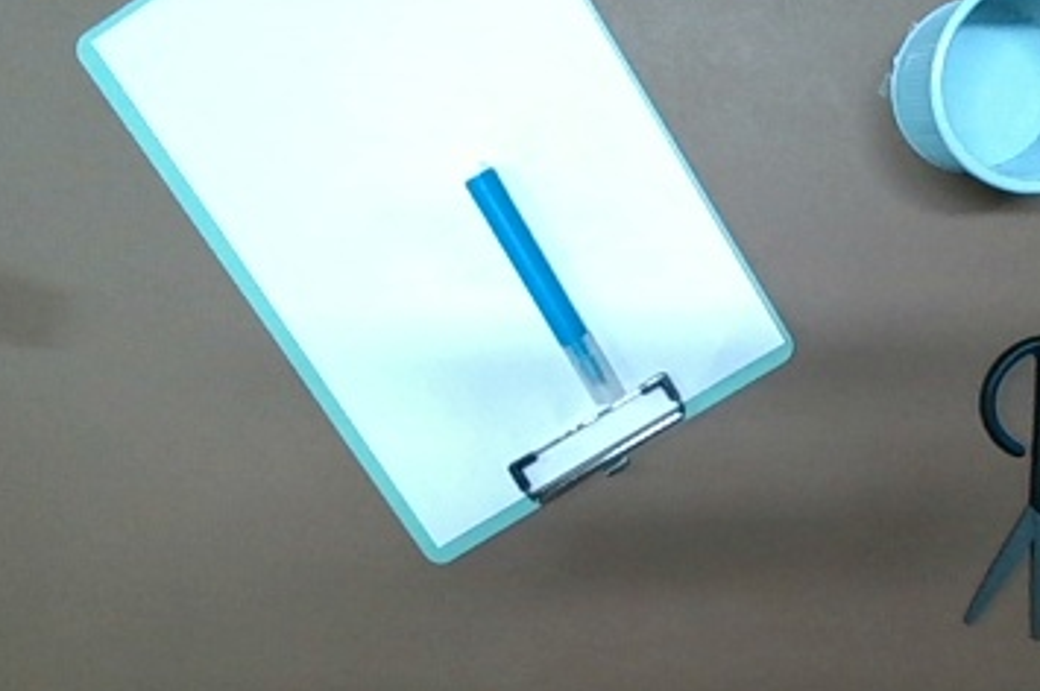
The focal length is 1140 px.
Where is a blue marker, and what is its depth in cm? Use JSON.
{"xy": [487, 188], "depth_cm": 54.1}
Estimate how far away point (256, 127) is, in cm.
54.7
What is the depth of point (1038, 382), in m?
0.579
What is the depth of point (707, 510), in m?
0.595
